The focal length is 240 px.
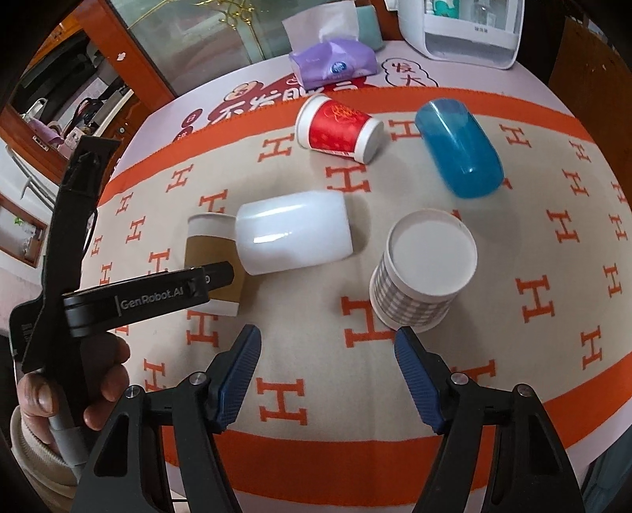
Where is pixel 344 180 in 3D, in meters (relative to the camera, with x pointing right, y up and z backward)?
(0.019, 0.100, -0.254)

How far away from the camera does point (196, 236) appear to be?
0.617 ft

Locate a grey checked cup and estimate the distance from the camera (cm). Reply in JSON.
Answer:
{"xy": [422, 268], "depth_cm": 12.3}

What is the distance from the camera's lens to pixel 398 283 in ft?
0.423

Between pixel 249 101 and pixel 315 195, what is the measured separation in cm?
34.2

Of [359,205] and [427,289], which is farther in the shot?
[359,205]

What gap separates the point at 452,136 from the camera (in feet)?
0.626

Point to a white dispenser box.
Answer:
(462, 28)

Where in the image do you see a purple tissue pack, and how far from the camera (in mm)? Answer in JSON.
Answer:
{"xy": [332, 64], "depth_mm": 293}

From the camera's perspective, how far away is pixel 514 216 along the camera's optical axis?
0.669ft

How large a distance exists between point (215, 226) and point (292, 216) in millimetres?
67

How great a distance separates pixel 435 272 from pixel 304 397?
15.4 centimetres

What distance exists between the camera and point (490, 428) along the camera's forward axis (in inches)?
5.85

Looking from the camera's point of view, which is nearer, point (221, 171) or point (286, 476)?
point (286, 476)

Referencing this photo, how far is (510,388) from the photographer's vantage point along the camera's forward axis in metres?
0.157

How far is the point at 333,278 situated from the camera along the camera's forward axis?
8.76 inches

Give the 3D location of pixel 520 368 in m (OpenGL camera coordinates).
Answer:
(0.182, -0.091, -0.160)

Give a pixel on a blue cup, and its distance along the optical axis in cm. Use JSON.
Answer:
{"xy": [458, 148], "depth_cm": 18.8}

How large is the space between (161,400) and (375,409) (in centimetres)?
17.0

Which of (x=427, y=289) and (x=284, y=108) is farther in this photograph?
(x=284, y=108)

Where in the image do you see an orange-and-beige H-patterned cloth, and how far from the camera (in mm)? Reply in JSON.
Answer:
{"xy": [277, 398], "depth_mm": 198}

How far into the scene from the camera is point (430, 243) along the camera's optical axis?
12.7cm

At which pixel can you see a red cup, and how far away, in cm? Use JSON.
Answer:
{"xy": [340, 128], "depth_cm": 21.5}
